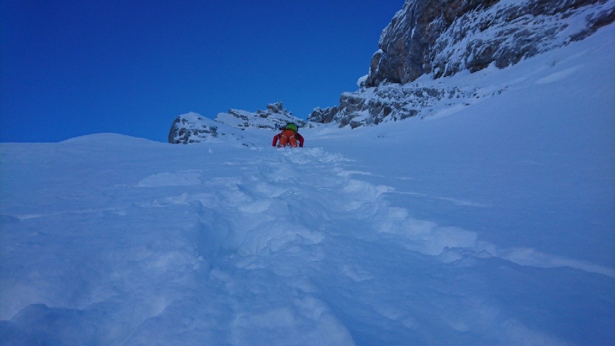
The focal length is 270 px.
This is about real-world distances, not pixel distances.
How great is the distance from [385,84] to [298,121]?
1123 inches

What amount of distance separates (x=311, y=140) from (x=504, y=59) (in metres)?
14.3

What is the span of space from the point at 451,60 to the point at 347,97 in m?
12.1

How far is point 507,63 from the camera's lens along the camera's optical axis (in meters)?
17.5

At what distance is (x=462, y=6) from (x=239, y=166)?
2994cm

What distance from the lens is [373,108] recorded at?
2622 centimetres

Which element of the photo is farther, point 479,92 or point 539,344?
point 479,92

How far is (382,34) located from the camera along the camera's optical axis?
37.6m

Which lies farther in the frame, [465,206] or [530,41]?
[530,41]

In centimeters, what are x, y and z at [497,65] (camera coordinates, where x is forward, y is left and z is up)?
(1834, -1311, 745)

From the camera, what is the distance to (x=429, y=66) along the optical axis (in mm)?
28594

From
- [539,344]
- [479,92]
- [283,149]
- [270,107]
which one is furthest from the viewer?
[270,107]

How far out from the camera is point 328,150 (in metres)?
9.52

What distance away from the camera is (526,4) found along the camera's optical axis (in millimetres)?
18812

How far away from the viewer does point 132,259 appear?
1.67m

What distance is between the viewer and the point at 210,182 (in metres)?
3.66

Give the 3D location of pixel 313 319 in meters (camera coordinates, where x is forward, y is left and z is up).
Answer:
(1.27, -0.03, -0.70)

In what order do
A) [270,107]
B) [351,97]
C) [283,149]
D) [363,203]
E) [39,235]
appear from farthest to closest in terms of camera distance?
[270,107], [351,97], [283,149], [363,203], [39,235]

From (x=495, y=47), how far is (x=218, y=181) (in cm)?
2301

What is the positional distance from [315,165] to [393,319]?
479 centimetres

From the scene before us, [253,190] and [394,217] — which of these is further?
[253,190]

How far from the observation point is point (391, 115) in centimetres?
2200

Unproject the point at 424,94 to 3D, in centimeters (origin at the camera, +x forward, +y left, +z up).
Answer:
(2075, -910, 611)
